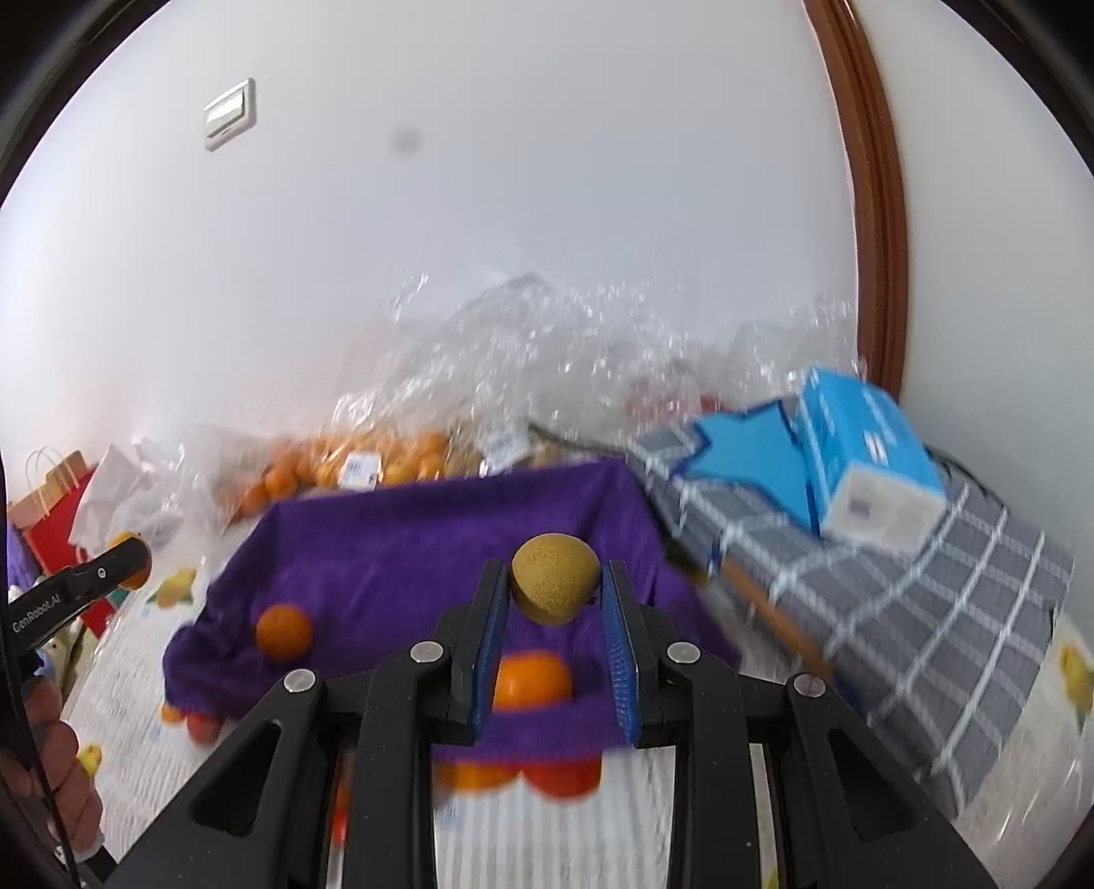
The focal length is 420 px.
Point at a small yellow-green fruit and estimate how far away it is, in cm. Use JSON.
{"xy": [556, 569], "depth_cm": 11.7}
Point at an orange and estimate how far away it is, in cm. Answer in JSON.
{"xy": [282, 631], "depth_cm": 21.4}
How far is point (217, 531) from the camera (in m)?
0.36
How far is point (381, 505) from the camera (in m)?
0.34
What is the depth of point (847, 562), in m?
0.20
